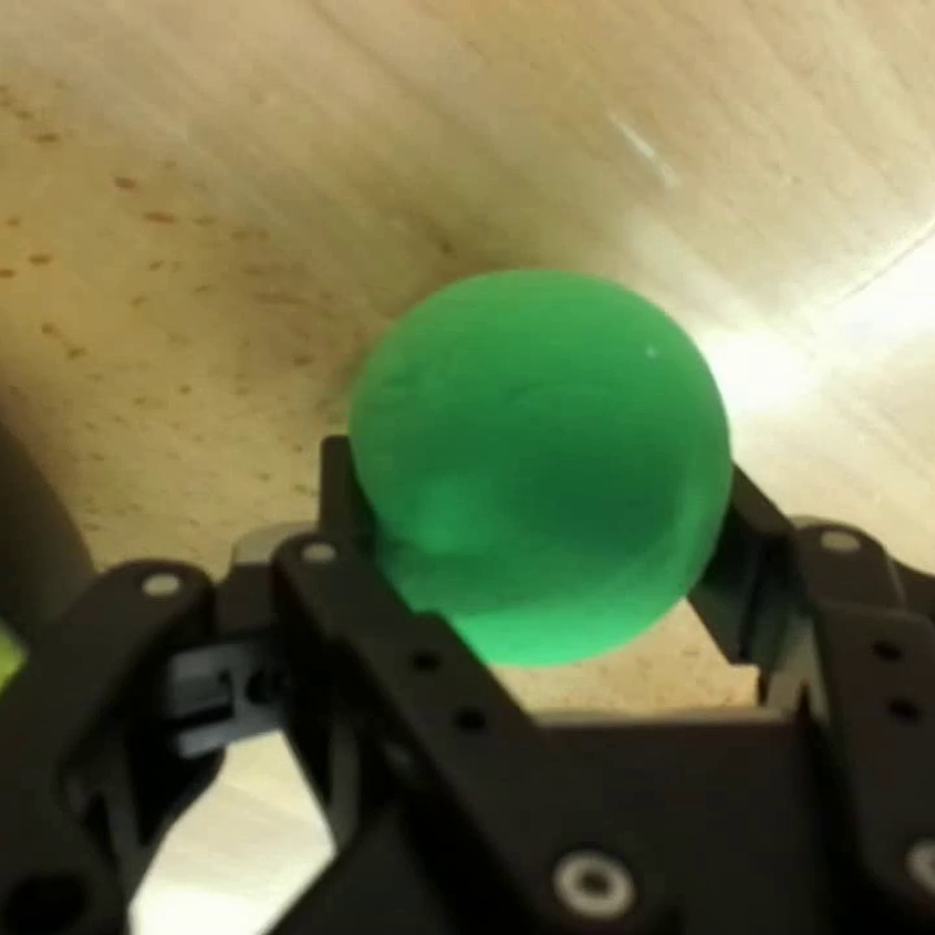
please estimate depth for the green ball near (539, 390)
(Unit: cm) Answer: 13.0 cm
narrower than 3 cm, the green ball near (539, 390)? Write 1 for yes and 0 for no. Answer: 0
